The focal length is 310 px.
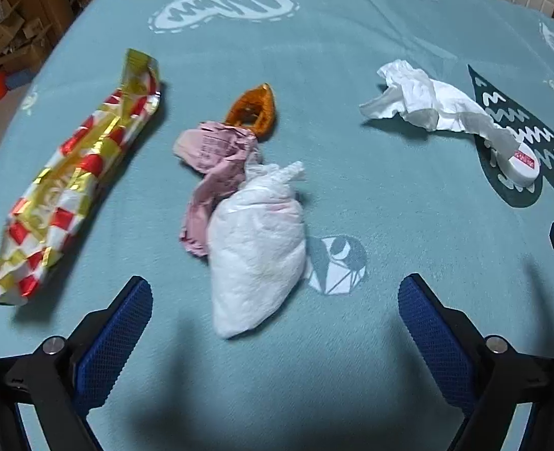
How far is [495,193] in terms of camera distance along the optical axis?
17.8 cm

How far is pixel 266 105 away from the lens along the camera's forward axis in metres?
0.18

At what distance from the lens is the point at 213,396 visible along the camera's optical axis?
128 mm

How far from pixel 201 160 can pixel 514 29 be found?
0.51 m

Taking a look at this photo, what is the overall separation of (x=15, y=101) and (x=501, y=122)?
2283 mm

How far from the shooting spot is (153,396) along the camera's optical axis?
0.415 ft

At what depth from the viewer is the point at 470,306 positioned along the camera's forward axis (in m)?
0.15

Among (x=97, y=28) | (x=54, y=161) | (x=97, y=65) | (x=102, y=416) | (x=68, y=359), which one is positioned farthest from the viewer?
(x=97, y=28)

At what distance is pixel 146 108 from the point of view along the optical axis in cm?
18.9

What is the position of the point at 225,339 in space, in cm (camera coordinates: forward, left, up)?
(14.1, 2.4, -5.4)

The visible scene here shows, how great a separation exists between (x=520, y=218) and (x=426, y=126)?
3.72 inches

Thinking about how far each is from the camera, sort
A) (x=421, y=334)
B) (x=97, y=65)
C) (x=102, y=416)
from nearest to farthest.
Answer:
1. (x=421, y=334)
2. (x=102, y=416)
3. (x=97, y=65)

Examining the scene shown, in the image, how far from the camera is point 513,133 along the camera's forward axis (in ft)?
0.67

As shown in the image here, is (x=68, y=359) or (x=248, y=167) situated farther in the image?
(x=248, y=167)

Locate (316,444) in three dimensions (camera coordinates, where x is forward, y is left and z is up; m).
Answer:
(0.118, -0.018, -0.101)

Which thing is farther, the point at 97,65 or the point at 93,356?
the point at 97,65

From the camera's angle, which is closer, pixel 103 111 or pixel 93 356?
pixel 93 356

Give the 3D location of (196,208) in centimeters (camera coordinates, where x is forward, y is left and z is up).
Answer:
(14.5, 3.8, 0.8)

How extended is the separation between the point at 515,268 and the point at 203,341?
18.5cm

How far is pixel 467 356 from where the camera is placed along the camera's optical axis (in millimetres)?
67

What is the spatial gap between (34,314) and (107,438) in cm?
8.2

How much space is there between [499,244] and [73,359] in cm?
21.6

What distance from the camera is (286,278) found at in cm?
13.9
